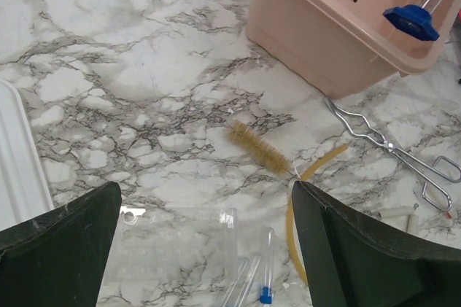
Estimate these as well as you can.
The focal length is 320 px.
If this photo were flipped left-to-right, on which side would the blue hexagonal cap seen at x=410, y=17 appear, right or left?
left
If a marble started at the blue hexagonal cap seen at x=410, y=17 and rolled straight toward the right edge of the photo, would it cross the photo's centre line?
no
